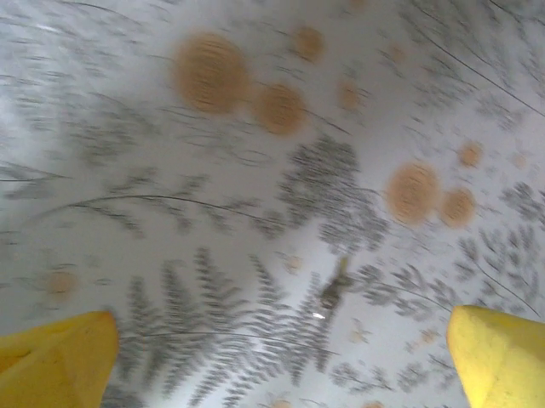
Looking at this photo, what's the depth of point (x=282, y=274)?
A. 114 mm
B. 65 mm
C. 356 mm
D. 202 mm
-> D
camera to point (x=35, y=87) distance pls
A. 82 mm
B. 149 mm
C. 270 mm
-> B
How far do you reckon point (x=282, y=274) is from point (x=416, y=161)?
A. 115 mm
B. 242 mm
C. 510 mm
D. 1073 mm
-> A
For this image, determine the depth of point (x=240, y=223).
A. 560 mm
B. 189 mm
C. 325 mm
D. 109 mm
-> B
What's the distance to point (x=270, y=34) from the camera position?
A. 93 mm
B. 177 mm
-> B
